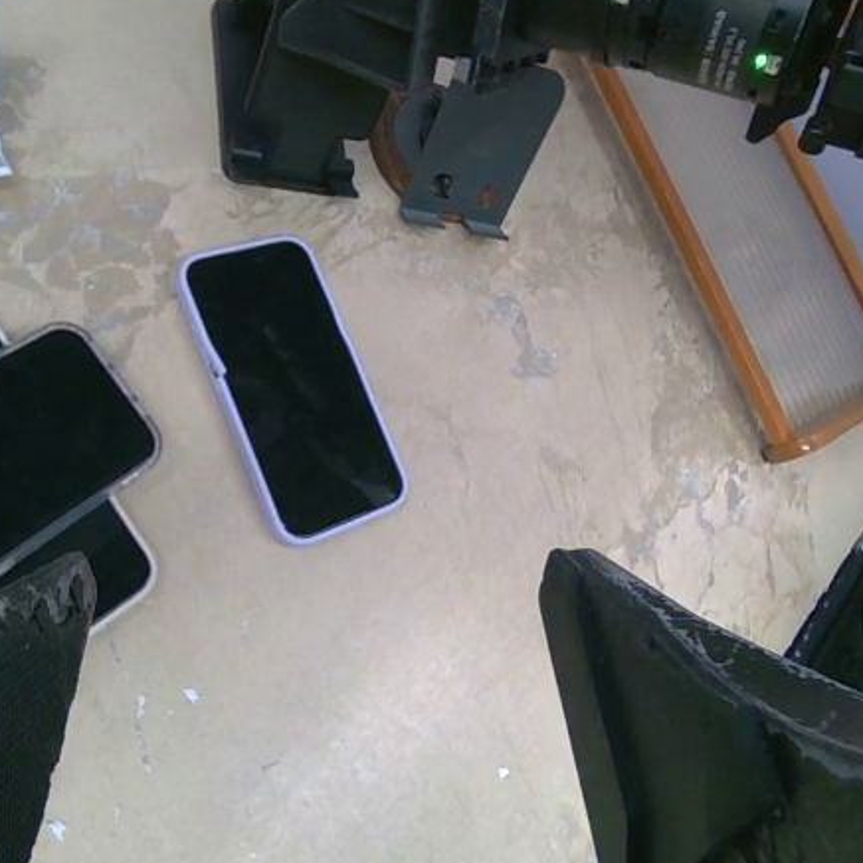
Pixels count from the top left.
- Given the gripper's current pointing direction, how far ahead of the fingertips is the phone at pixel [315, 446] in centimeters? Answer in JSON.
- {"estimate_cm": 19.3}
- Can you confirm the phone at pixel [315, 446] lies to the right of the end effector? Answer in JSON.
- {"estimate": false}
